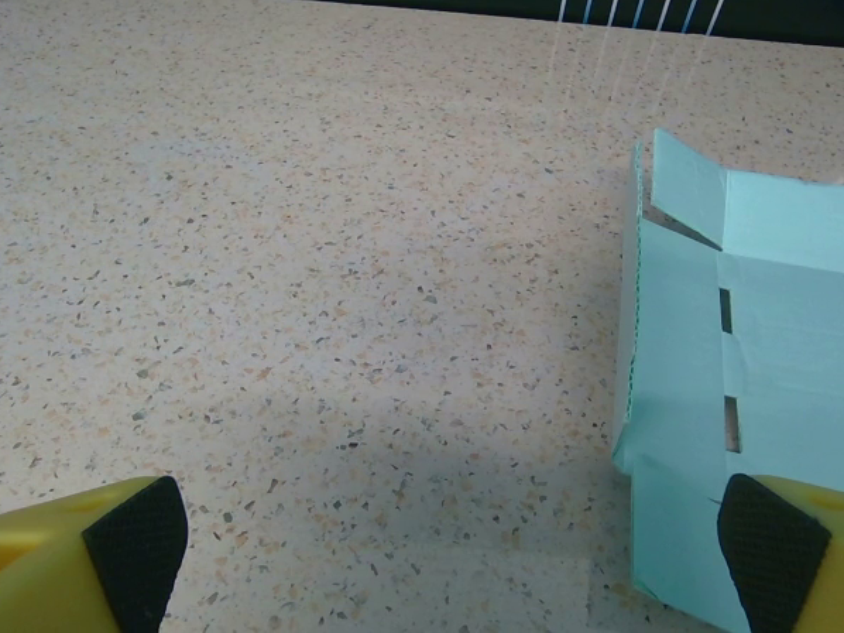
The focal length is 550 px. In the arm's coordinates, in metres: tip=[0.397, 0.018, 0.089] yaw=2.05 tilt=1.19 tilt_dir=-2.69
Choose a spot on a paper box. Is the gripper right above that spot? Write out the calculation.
Paper box: pixel (757, 358)
Going straight down, the gripper lands at: (434, 617)
Error right in the image ≈ 0.122 m
Error up in the image ≈ 0.088 m
Image right, in the arm's axes = (cos(yaw), sin(yaw)) = (cos(2.05), sin(2.05)) = (-0.461, 0.887)
Image up, in the arm's axes = (-sin(yaw), cos(yaw)) = (-0.887, -0.461)
Move = error right · image right + error up · image up = 0.122 · (-0.461, 0.887) + 0.088 · (-0.887, -0.461) = (-0.134, 0.068) m
New position = tip + move = (0.397, 0.018) + (-0.134, 0.068) = (0.263, 0.086) m
Length of the move = √((-0.134)² + 0.068²) = 0.150 m
Lined up (within 0.02 m)? 0.150 ≥ 0.02, so no
